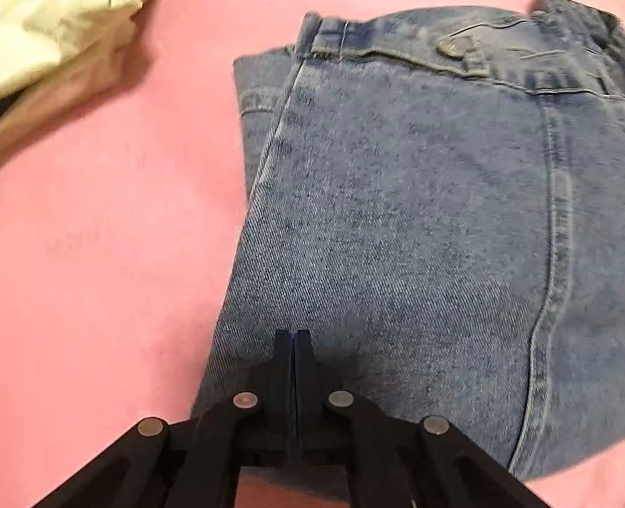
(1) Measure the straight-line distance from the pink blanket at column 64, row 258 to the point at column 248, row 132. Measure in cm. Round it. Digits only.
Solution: 14
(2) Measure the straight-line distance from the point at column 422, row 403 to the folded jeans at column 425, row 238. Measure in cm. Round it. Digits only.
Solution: 7
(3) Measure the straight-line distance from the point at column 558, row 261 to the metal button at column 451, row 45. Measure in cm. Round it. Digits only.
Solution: 16
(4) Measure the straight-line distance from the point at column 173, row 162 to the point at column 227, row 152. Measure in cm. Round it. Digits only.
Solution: 3
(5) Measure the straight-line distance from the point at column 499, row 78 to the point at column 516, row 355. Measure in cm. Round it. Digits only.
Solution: 18
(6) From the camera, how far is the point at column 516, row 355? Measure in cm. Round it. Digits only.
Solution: 12
